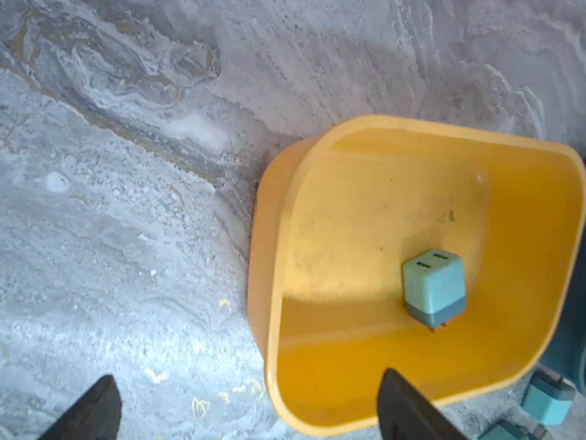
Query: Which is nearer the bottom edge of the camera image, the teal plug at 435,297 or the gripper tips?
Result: The gripper tips are nearer the bottom of the camera image than the teal plug at 435,297.
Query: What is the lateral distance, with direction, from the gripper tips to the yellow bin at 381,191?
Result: Roughly 10.1 centimetres right.
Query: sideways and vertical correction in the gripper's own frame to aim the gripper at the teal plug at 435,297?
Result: Go 14.3 centimetres right and 7.2 centimetres down.
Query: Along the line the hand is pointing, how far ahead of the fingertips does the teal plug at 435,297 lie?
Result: About 11.8 centimetres.
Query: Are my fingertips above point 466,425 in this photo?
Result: Yes.
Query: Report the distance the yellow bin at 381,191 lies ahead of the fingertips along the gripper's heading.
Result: Still 15.0 centimetres.
